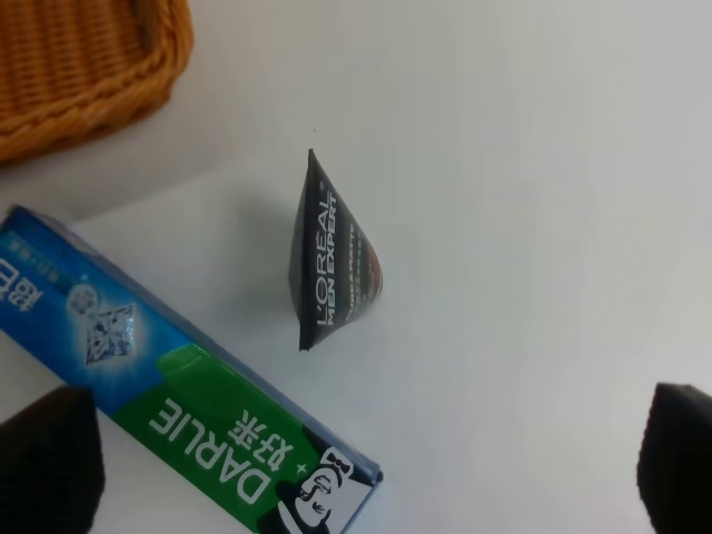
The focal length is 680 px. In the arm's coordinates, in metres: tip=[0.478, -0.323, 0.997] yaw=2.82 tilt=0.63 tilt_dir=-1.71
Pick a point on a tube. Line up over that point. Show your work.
Tube: pixel (332, 261)
Where the gripper would land: (409, 424)
Error right in the picture ≈ -0.027 m
Error up in the picture ≈ 0.066 m
Picture right, in the arm's axes = (cos(yaw), sin(yaw)) = (cos(2.82), sin(2.82)) = (-0.949, 0.316)
Picture up, in the arm's axes = (-sin(yaw), cos(yaw)) = (-0.316, -0.949)
Move = error right × picture right + error up × picture up = -0.027 × (-0.949, 0.316) + 0.066 × (-0.316, -0.949) = (0.005, -0.071) m
Goal = tip + move = (0.478, -0.323) + (0.005, -0.071) = (0.483, -0.394) m
Length of the move = √(0.005² + (-0.071)²) = 0.071 m
Already lined up (within 0.02 m)? 0.071 ≥ 0.02, so no
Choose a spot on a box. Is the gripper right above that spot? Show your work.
Box: pixel (190, 427)
Where the gripper would land: (409, 424)
Error right in the picture ≈ -0.106 m
Error up in the picture ≈ -0.001 m
Picture right, in the arm's axes = (cos(yaw), sin(yaw)) = (cos(2.82), sin(2.82)) = (-0.949, 0.316)
Picture up, in the arm's axes = (-sin(yaw), cos(yaw)) = (-0.316, -0.949)
Move = error right × picture right + error up × picture up = -0.106 × (-0.949, 0.316) + (-0.001) × (-0.316, -0.949) = (0.101, -0.033) m
Goal = tip + move = (0.478, -0.323) + (0.101, -0.033) = (0.579, -0.356) m
Length of the move = √(0.101² + (-0.033)²) = 0.106 m
Lined up (within 0.02 m)? 0.106 ≥ 0.02, so no
